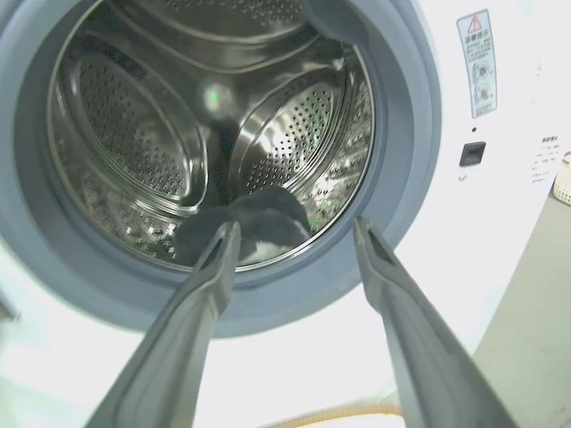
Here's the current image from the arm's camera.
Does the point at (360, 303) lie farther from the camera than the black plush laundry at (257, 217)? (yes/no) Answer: no
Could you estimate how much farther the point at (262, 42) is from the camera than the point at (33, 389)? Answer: Seen from the camera, the point at (262, 42) lies further off than the point at (33, 389) by about 0.229 meters.
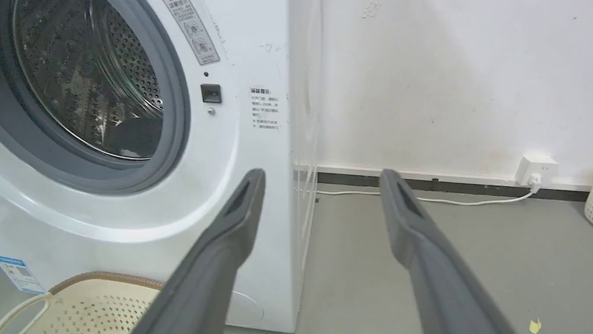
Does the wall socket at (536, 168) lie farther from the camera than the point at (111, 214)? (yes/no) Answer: yes
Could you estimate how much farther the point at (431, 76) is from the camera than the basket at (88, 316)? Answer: Seen from the camera, the point at (431, 76) lies further off than the basket at (88, 316) by about 0.225 meters.
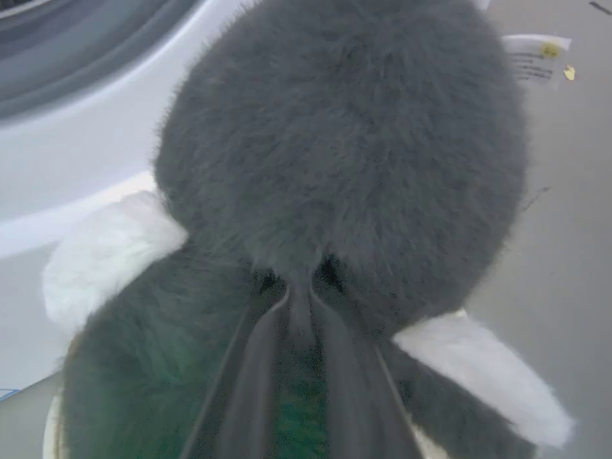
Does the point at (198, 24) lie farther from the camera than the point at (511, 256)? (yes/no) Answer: no
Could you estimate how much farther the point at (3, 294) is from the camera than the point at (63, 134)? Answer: Seen from the camera, the point at (3, 294) lies further off than the point at (63, 134) by about 0.045 meters.
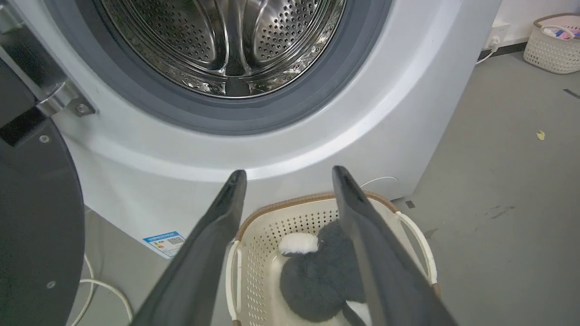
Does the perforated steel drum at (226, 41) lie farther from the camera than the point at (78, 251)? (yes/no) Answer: yes
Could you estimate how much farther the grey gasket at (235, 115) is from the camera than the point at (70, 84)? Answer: Seen from the camera, the grey gasket at (235, 115) lies further off than the point at (70, 84) by about 0.100 meters.
